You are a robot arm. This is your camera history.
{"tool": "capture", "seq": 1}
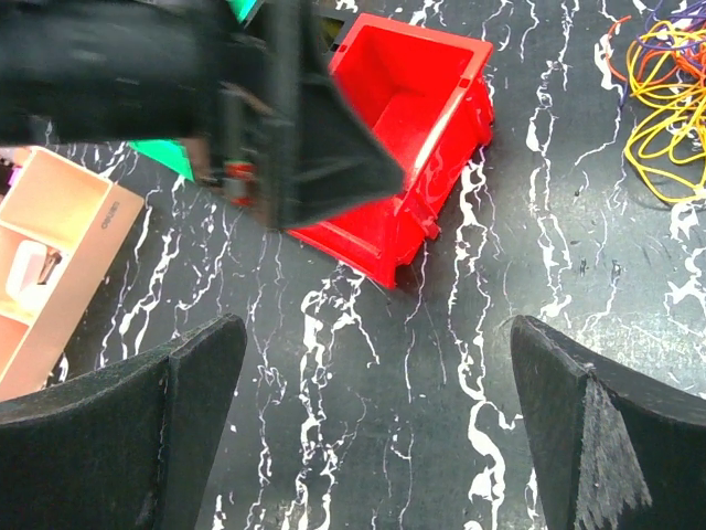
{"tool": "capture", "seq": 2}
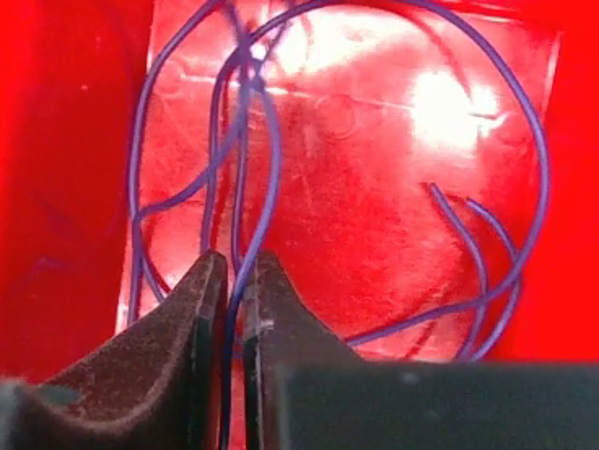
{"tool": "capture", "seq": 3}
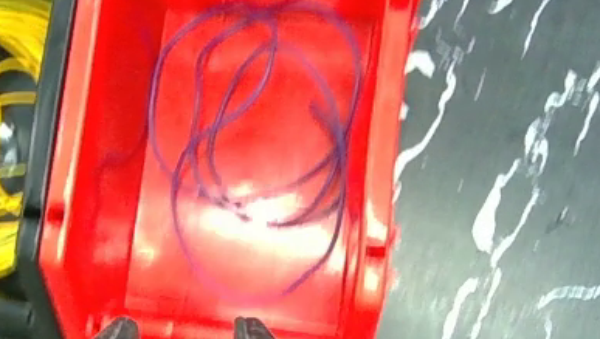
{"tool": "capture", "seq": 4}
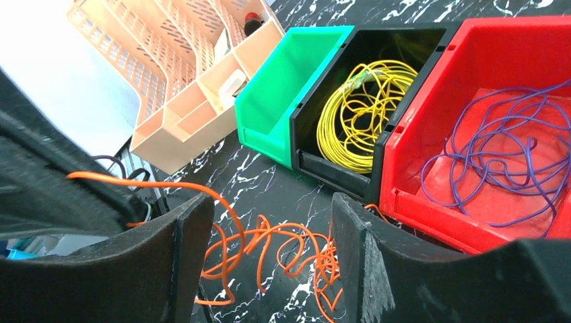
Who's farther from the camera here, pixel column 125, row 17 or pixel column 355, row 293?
Pixel column 125, row 17.
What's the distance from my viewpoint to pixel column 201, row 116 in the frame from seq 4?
508 millimeters.
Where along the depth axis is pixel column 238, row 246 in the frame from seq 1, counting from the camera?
471 millimeters.
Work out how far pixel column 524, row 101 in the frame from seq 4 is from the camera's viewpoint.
263 millimeters.
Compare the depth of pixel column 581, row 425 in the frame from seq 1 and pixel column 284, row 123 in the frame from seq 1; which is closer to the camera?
Pixel column 581, row 425 in the frame from seq 1.
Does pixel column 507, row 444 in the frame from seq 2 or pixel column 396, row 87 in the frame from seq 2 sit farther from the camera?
Pixel column 396, row 87 in the frame from seq 2.
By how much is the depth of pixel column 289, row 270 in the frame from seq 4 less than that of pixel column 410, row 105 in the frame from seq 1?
110 millimeters.
